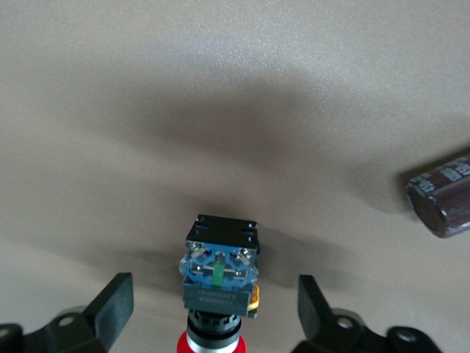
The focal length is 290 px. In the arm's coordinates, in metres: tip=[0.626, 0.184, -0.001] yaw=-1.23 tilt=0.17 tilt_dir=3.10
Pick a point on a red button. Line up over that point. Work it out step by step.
Red button: at (215, 323)
Where the gripper would land: (218, 281)
Offset right in the picture ≈ 0.001 m
Offset up in the picture ≈ -0.007 m
Picture right, in the arm's axes = (cos(yaw), sin(yaw)) = (cos(-1.23), sin(-1.23)) = (0.334, -0.942)
Picture up, in the arm's axes = (-sin(yaw), cos(yaw)) = (0.942, 0.334)
Move = offset right * picture right + offset up * picture up = 0.001 * (0.334, -0.942) + (-0.007) * (0.942, 0.334) = (-0.006, -0.003) m
New position = tip + move = (0.626, 0.184) + (-0.006, -0.003) = (0.620, 0.181) m
Distance to move = sqrt((-0.006)^2 + (-0.003)^2) = 0.007 m
Lined up to begin with (within 0.02 m)? 0.007 < 0.02, so yes
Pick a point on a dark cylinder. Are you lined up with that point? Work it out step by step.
Dark cylinder: at (443, 195)
Where the gripper would land: (218, 281)
Offset right in the picture ≈ 0.101 m
Offset up in the picture ≈ 0.061 m
Picture right, in the arm's axes = (cos(yaw), sin(yaw)) = (cos(-1.23), sin(-1.23)) = (0.334, -0.942)
Picture up, in the arm's axes = (-sin(yaw), cos(yaw)) = (0.942, 0.334)
Move = offset right * picture right + offset up * picture up = 0.101 * (0.334, -0.942) + 0.061 * (0.942, 0.334) = (0.091, -0.075) m
New position = tip + move = (0.626, 0.184) + (0.091, -0.075) = (0.717, 0.109) m
Distance to move = sqrt(0.091^2 + (-0.075)^2) = 0.118 m
Lined up (within 0.02 m)? 0.118 >= 0.02, so no
